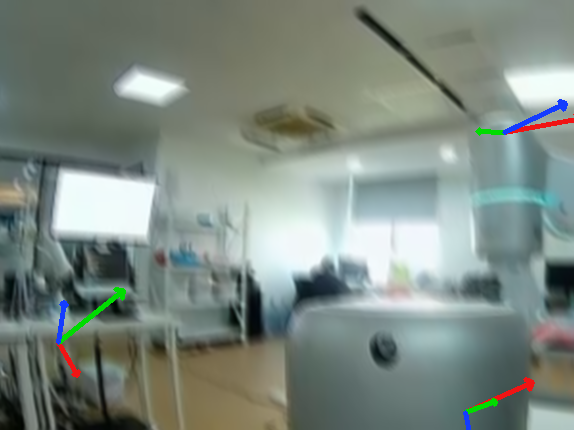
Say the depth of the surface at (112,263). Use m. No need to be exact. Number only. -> 2.2
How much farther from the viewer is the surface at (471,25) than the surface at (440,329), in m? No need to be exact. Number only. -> 2.2
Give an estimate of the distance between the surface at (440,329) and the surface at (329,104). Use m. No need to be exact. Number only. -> 4.1
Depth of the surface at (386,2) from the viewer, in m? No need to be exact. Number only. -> 2.3
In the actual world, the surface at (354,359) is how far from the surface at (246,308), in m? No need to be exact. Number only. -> 5.4
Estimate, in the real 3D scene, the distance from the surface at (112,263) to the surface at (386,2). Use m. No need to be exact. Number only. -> 2.2
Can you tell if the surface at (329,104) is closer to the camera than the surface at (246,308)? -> Yes
